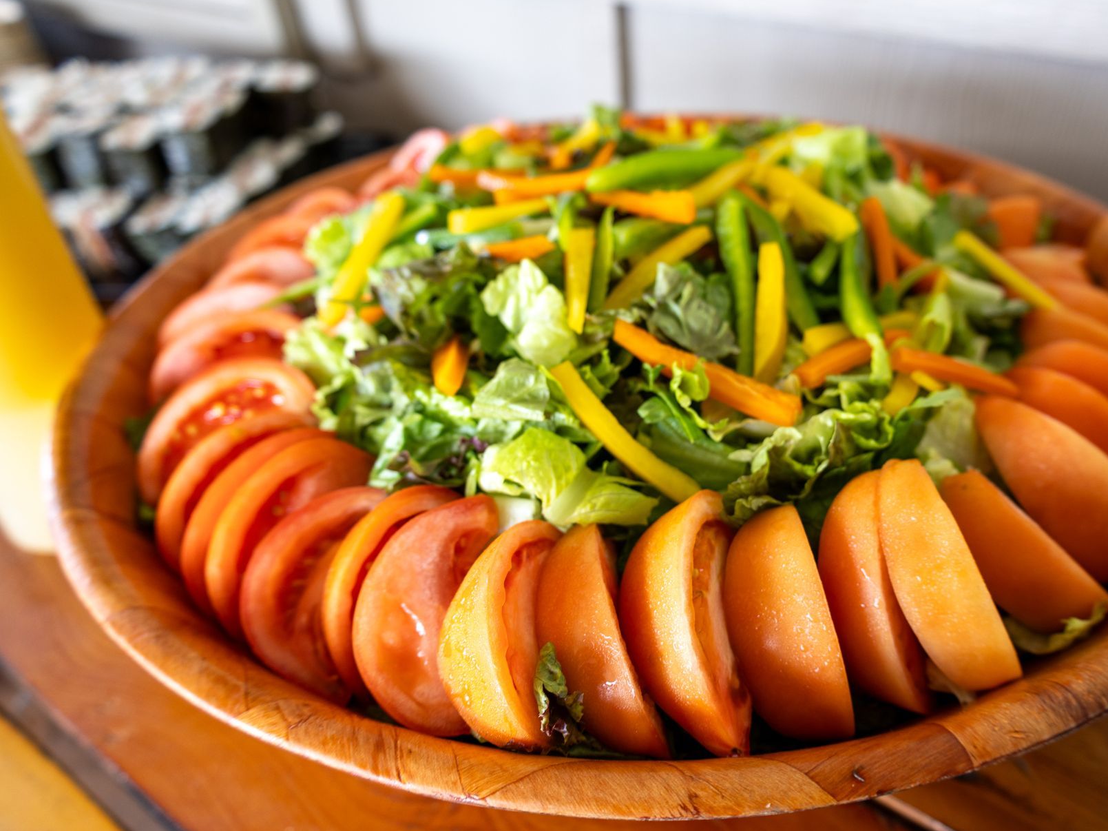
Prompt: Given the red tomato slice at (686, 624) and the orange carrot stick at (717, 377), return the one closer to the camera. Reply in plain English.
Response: The red tomato slice is closer.

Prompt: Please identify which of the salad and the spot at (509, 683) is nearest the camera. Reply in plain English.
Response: That's the spot at (509, 683).

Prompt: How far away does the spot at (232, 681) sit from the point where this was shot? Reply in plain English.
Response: The spot at (232, 681) sits about 32.0 centimeters away.

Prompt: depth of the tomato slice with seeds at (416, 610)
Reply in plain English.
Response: Roughly 33.0 centimeters from the viewpoint.

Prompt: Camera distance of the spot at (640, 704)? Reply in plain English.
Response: Depth: 30.2 centimeters.

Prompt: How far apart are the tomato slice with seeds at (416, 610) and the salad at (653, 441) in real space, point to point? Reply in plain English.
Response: Close to 10.0 centimeters.

